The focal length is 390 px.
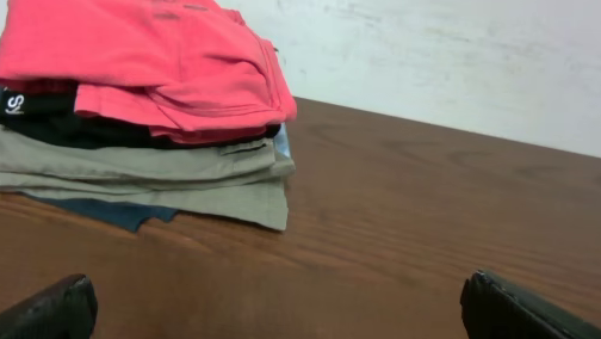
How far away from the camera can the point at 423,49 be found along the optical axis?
22.19 inches

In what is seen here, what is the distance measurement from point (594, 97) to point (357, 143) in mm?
391

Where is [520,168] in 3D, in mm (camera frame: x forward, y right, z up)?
(571, 315, 1)

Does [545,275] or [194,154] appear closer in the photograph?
[194,154]

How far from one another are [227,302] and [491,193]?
367mm

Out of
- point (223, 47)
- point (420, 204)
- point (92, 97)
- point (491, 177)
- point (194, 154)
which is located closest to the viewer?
point (92, 97)

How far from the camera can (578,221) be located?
488 mm

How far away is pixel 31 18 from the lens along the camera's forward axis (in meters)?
0.276

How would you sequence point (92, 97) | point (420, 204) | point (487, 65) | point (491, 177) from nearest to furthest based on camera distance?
point (92, 97)
point (420, 204)
point (491, 177)
point (487, 65)

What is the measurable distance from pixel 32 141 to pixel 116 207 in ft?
0.284

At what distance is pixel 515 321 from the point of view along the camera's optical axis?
0.079 m

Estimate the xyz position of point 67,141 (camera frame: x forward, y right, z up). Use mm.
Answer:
(308, -193, 23)

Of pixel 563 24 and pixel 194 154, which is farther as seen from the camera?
pixel 563 24

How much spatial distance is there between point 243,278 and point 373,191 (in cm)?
19.7

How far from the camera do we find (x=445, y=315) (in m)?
0.318

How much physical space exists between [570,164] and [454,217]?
0.326 metres

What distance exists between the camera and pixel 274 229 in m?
0.353

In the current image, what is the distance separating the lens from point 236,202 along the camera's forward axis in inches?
13.32

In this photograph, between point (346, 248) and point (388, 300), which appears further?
point (346, 248)

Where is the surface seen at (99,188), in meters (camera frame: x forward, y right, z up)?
(0.323, -0.173, -0.016)

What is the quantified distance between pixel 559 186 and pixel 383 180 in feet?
0.903

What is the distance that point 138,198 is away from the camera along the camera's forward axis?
1.090 ft

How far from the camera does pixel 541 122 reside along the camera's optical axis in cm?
63.1
